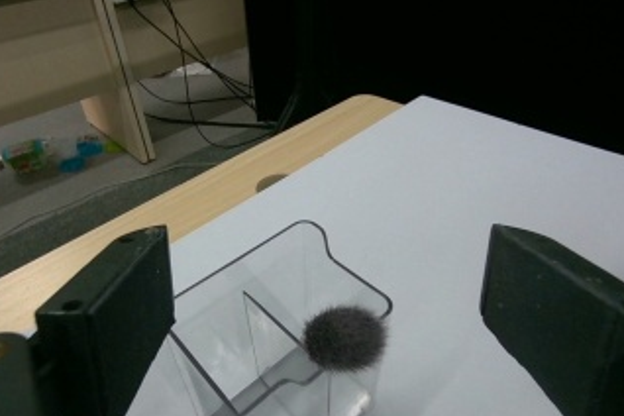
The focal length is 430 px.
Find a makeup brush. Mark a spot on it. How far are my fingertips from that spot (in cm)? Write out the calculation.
Where the fingertips would meet: pixel (330, 248), depth: about 11.4 cm
Makeup brush: pixel (344, 332), depth: about 13.0 cm
Forward = object depth - fingertip depth = 13.0 - 11.4 = 1.6 cm
Right of the fingertips: about 0.6 cm
Down from the fingertips: about 2.7 cm
Distance = sqrt(forward^2 + right^2 + down^2) = sqrt(1.6^2 + 0.6^2 + 2.7^2) = 3.2 cm
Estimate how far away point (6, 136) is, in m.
1.958
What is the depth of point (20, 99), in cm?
131.3
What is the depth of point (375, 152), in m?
0.457
